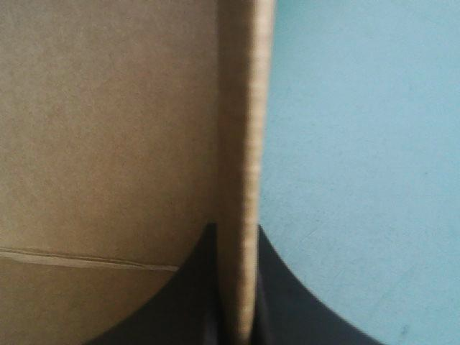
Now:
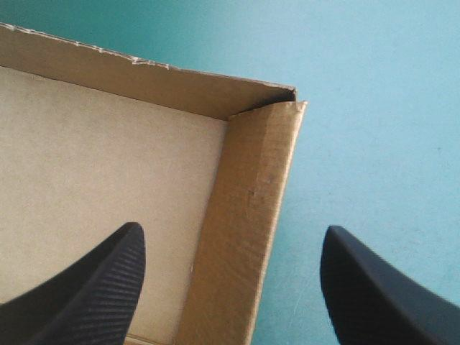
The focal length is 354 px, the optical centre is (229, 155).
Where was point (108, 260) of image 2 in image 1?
on the gripper
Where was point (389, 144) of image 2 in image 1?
[393, 161]
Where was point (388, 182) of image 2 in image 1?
[386, 188]
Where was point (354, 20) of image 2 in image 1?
[389, 64]
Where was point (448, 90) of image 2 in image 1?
[448, 134]
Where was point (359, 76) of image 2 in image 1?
[383, 105]
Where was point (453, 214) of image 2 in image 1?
[431, 228]
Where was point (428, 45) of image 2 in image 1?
[440, 98]
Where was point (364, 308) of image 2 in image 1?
on the gripper
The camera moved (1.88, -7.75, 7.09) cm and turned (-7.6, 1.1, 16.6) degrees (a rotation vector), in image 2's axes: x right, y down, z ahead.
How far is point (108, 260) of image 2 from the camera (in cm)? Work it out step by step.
In image 1: it moves with the camera, so can't triangulate
Estimated depth ≈ 9.2 cm
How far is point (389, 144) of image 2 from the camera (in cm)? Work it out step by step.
In image 1: (393, 161)
Lens distortion: small
Without the rotation = (393, 161) rotated by (7.6, -1.1, -16.6) degrees = (375, 68)
Parallax in y = 68 − 144 = -76 px
Pixels from centre = 68 − 155 = -87 px
Depth = (focal length × move down − pixels from centre × move ahead) / parallax = (354 × (-7.75) − (-87) × 7.09) / (-76) = (-2743.5 − (-616.83)) / (-76) = -2126.67 / (-76) = 28.0 cm
